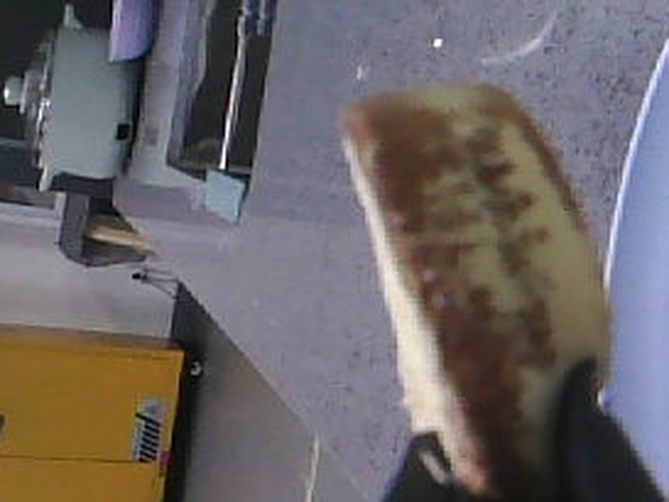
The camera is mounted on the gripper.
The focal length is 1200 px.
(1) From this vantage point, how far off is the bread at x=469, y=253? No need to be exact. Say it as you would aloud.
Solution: Four inches
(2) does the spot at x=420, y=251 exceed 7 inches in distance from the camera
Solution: No
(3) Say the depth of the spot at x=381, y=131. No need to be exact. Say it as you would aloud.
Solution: Four inches
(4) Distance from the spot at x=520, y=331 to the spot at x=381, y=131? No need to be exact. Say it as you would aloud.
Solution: One inch
